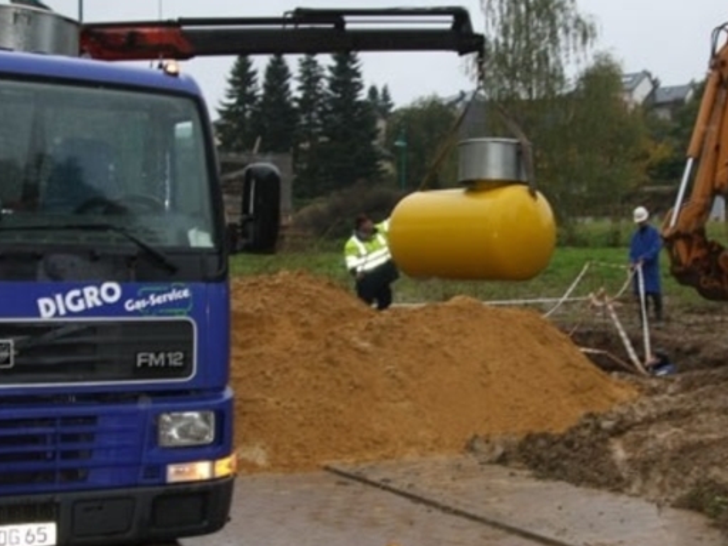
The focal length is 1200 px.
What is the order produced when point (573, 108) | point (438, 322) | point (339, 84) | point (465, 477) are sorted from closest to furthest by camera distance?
point (465, 477) → point (438, 322) → point (573, 108) → point (339, 84)

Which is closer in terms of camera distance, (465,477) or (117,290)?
(117,290)

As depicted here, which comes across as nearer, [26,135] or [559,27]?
[26,135]

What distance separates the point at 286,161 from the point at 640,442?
48531mm

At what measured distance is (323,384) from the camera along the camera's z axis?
35.8 feet

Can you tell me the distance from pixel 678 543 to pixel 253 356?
201 inches

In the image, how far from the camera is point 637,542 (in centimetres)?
707

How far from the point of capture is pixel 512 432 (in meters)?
10.8

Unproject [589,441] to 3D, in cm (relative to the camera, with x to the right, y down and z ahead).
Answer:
(184, 138, 966)

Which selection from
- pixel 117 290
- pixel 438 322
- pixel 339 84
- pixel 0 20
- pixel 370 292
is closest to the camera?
pixel 117 290

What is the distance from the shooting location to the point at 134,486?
229 inches

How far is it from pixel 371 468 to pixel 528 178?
2.71 metres

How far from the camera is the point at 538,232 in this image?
949 cm

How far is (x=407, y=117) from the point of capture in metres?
75.1

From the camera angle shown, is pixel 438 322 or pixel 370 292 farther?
pixel 370 292

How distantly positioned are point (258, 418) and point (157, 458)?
464 centimetres

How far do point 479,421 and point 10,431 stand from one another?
6028 mm

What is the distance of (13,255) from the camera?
5596mm

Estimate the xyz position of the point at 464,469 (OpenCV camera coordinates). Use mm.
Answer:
(811, 1596, 9648)

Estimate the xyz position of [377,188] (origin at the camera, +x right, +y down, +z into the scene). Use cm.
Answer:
(62, -368, 5266)

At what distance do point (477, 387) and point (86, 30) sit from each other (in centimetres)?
470

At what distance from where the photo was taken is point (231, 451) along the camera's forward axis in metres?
6.13

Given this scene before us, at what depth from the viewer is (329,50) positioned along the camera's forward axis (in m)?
10.8
